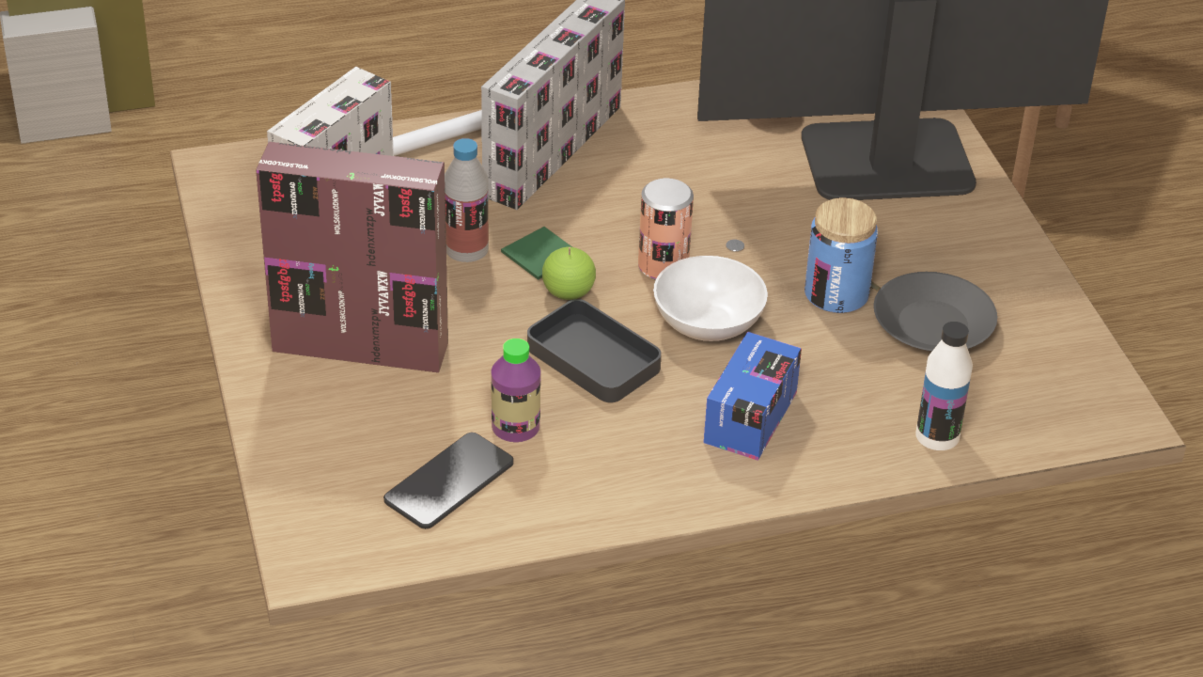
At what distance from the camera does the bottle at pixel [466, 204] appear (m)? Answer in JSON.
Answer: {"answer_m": 2.90}
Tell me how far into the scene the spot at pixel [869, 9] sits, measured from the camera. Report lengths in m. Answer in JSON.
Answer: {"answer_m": 2.98}
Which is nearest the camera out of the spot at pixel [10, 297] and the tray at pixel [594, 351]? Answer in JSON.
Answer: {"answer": "tray at pixel [594, 351]"}
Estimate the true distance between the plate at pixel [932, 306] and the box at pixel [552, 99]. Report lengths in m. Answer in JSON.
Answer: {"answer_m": 0.57}
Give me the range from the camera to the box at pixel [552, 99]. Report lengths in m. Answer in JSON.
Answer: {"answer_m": 3.02}
